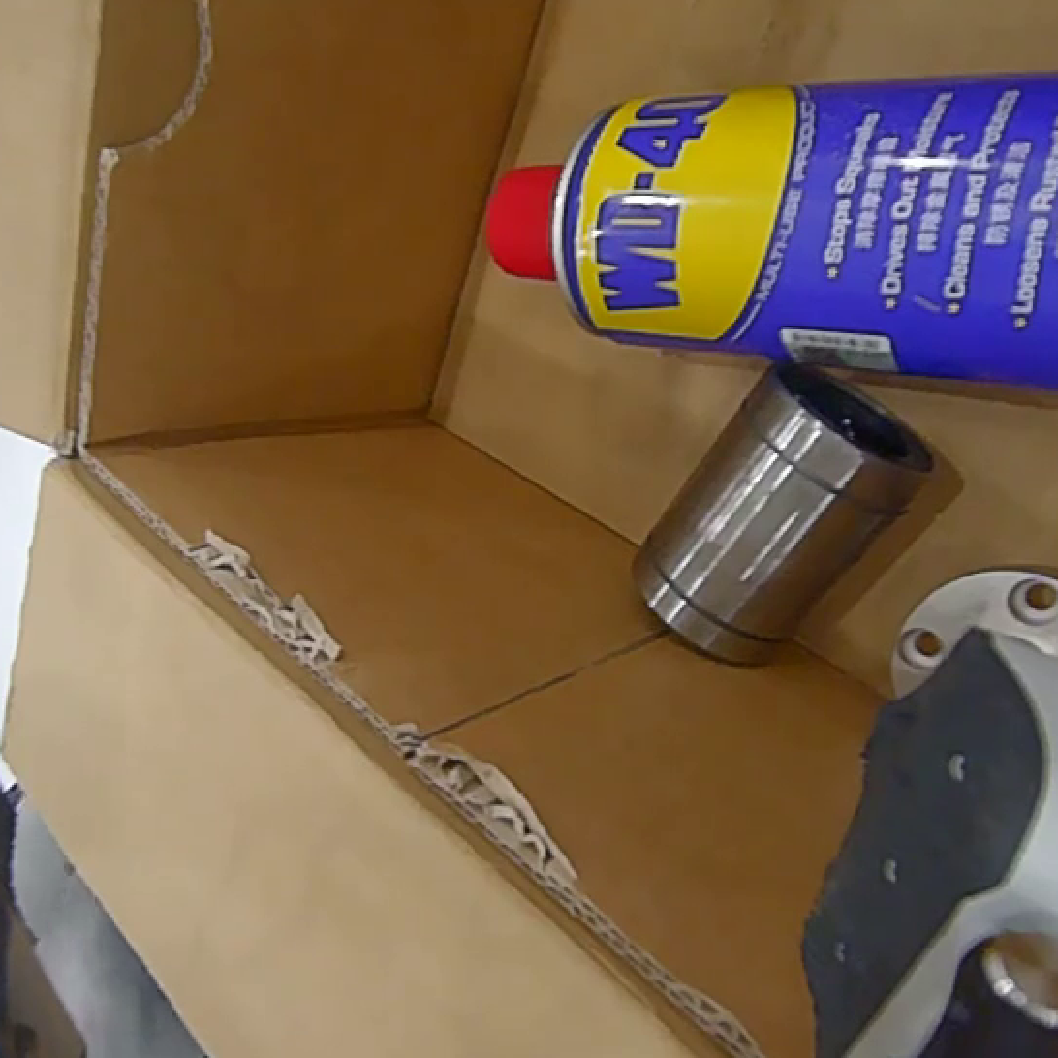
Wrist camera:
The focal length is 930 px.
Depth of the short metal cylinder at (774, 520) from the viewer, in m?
I'd estimate 0.243 m.
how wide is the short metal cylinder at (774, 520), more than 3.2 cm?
yep
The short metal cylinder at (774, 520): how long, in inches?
Looks like 3.3 in.
